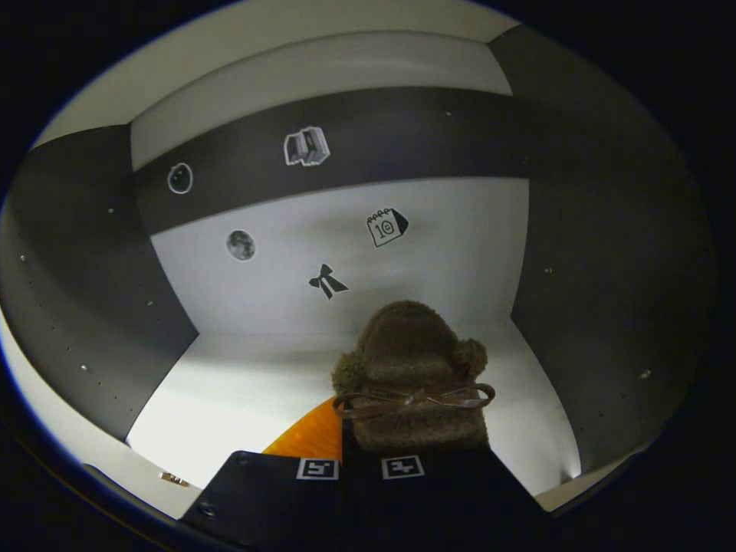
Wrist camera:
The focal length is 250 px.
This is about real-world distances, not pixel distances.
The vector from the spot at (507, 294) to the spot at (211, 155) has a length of forty-one centimetres.
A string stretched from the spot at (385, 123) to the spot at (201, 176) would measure twenty-two centimetres.
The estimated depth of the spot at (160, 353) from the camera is twenty-four centimetres.
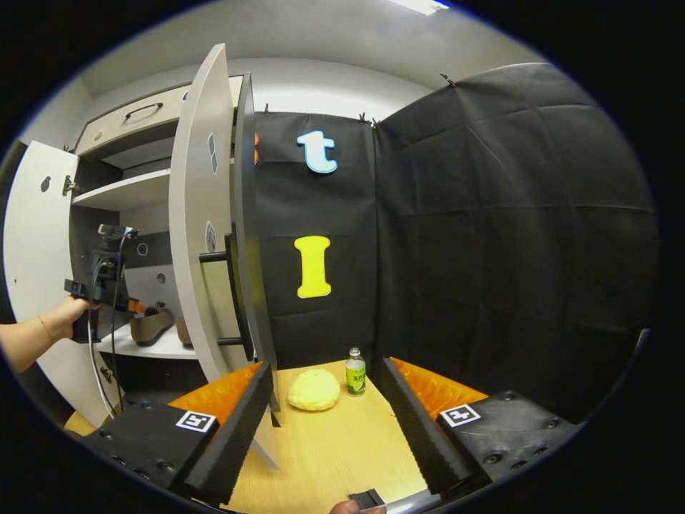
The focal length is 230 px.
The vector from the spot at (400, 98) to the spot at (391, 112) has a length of twenty-four centimetres.
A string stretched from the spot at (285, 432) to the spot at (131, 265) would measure eighty-one centimetres.
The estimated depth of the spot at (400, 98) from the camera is one hundred twenty-eight centimetres.
